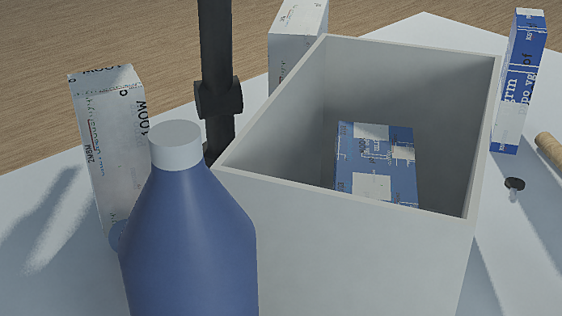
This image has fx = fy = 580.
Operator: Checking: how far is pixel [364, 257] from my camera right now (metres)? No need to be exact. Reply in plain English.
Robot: Looking through the camera, pixel [364, 257] is about 0.45 meters away.
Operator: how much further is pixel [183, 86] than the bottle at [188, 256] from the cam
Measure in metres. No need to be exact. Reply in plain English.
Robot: The depth gap between the bottle at [188, 256] and the farther pixel [183, 86] is 2.54 meters.
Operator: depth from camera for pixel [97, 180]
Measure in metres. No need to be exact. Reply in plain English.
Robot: The range from the camera to pixel [97, 180] is 0.67 meters.
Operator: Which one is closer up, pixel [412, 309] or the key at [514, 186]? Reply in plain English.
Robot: Comparing how far pixel [412, 309] and the key at [514, 186] are from the camera, the nearer is pixel [412, 309].
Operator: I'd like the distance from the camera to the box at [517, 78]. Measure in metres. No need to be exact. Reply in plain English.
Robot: The z-distance from the camera to the box at [517, 78] is 0.80 meters.
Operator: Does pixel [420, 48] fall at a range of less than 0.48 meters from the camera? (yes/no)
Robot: no
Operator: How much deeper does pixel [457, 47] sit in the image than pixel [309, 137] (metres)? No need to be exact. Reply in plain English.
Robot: How much farther pixel [457, 47] is than pixel [309, 137] from the camera: 0.50 meters.
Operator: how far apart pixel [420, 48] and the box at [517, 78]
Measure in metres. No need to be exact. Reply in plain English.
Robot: The segment joining pixel [420, 48] and the box at [517, 78] has a length of 0.23 meters.
